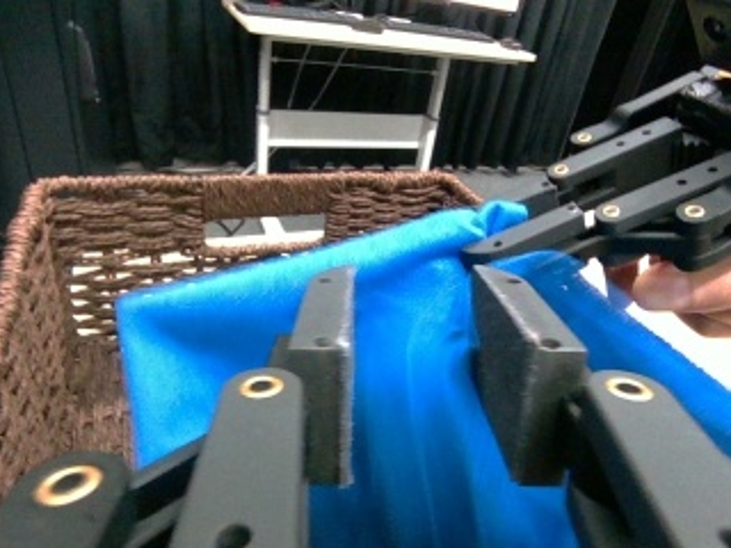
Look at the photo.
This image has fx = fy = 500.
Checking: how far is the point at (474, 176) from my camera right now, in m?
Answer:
2.711
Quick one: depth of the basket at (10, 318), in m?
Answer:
0.181
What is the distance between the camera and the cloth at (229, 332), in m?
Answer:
0.157
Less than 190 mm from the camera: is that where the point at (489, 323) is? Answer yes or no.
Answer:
Yes.
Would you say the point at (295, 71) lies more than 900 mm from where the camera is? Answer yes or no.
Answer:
Yes.
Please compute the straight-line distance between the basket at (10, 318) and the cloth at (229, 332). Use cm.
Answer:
9.0
